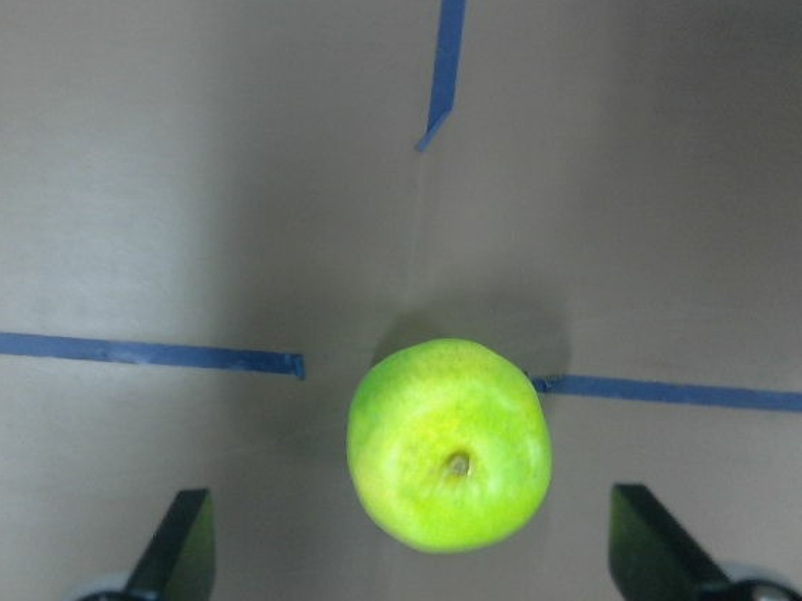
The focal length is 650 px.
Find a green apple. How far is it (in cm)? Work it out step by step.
Location: (447, 436)
Edges: (418, 344), (476, 548)
Span in pixels = sqrt((476 - 418)**2 + (548 - 344)**2) = 212 px
Real span ~ 7.9 cm
Depth = focal length * real span / span in pixels = 650 * 7.9 / 212 = 24.2 cm
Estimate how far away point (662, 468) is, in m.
0.31
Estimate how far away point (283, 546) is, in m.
0.31
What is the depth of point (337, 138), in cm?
27.3
